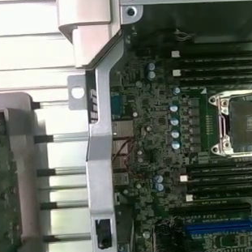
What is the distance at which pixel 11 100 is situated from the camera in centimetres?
38.1

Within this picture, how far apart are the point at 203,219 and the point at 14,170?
0.714ft

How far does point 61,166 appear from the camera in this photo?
0.384 metres

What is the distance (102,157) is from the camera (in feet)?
0.696

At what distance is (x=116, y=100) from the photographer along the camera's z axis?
0.355 metres

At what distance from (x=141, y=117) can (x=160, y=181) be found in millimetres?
73

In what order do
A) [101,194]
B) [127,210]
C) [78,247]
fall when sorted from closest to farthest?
[101,194] → [127,210] → [78,247]

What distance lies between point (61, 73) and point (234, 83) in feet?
0.653

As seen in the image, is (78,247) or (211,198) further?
(78,247)

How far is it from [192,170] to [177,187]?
0.026 meters

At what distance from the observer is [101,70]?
22.7 cm

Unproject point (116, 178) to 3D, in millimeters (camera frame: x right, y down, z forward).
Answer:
(-10, 57, 344)

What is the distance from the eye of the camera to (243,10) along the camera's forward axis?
9.11 inches

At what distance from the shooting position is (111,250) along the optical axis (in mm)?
211

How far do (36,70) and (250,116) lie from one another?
0.252m

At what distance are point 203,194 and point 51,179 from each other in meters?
0.178

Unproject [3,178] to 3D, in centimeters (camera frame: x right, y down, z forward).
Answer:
(-12.3, 5.3, 33.2)

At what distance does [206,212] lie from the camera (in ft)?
1.147

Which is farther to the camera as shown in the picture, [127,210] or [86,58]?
[127,210]

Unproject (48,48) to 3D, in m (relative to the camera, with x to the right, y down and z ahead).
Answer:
(-0.090, -0.089, 0.384)

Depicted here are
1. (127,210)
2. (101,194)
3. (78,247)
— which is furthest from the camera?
(78,247)

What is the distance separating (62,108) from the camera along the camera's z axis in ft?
1.258
